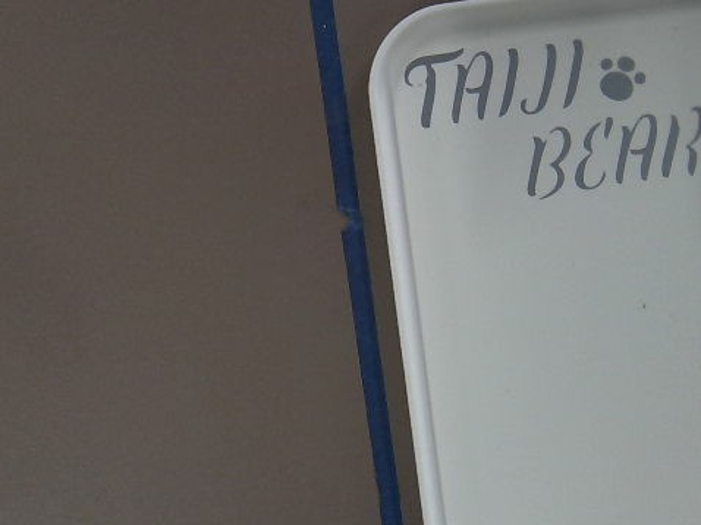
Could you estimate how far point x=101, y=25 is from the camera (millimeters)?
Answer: 298mm
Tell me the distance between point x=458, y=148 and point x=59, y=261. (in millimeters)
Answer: 186mm
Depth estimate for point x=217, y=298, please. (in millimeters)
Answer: 308mm
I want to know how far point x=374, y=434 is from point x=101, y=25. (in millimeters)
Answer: 221mm
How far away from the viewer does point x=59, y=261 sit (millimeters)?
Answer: 304mm
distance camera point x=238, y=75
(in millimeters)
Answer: 302mm
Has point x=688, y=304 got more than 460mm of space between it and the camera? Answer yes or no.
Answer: No
